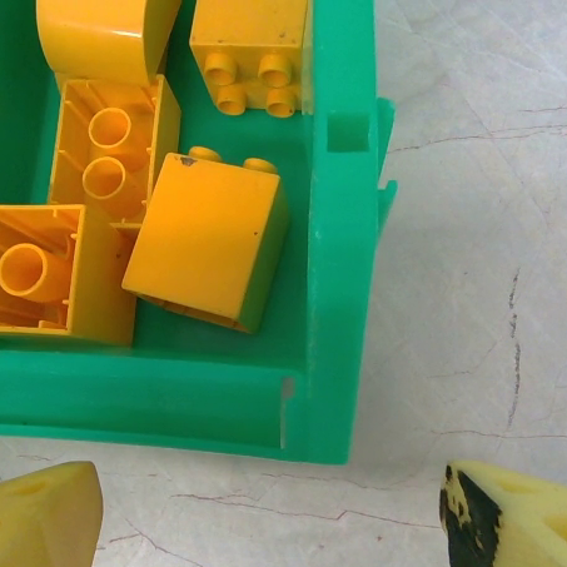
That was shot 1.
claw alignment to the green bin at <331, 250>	Right: 0.4 inches, then up: 1.7 inches.
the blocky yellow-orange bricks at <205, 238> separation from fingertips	2.4 inches.
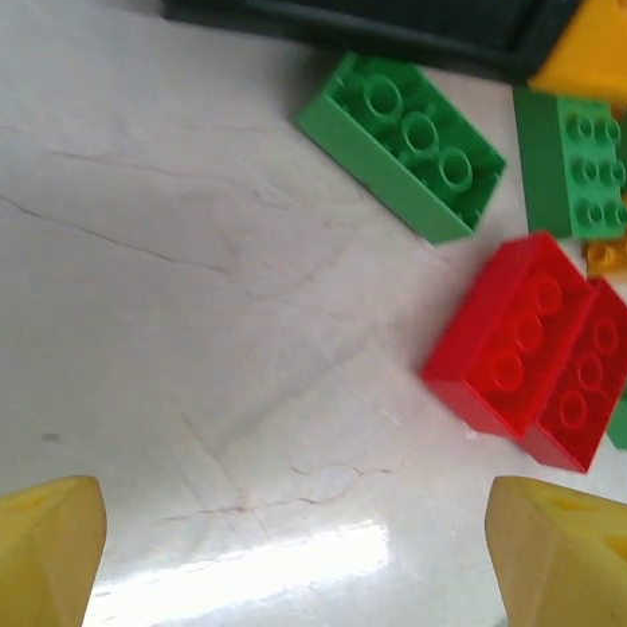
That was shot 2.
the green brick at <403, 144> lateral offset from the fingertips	Right: 1.3 inches.
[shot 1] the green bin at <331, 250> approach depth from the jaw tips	0.4 inches.
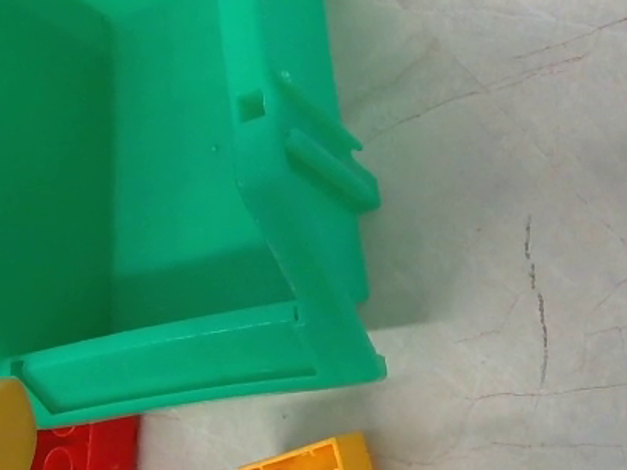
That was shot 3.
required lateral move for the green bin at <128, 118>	Left.
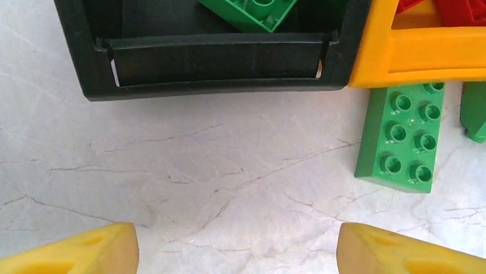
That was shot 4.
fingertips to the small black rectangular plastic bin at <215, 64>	Left: 0.4 inches, then up: 1.0 inches, then forward: 2.9 inches.
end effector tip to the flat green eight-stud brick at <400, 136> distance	4.5 inches.
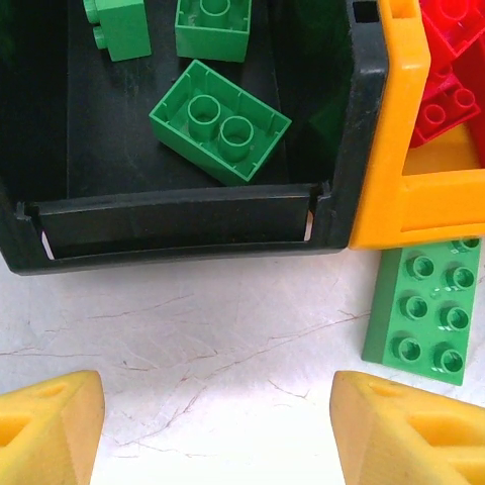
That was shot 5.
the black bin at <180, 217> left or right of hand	Left.
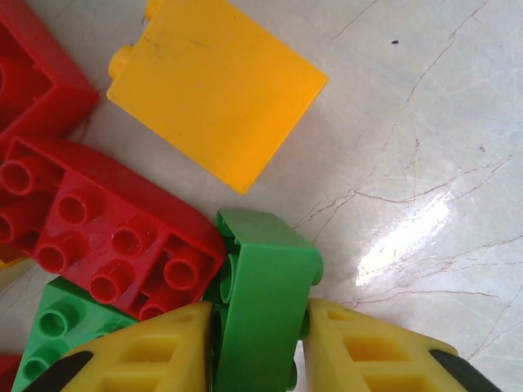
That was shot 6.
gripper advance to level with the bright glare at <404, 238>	0.7 inches.
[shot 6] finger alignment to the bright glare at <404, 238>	Right: 1.8 inches, then up: 0.6 inches.
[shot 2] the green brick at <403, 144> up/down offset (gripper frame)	Up: 1.9 inches.
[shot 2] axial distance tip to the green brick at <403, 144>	3.7 inches.
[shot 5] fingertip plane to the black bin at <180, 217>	2.2 inches.
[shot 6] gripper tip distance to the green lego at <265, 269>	1.1 inches.
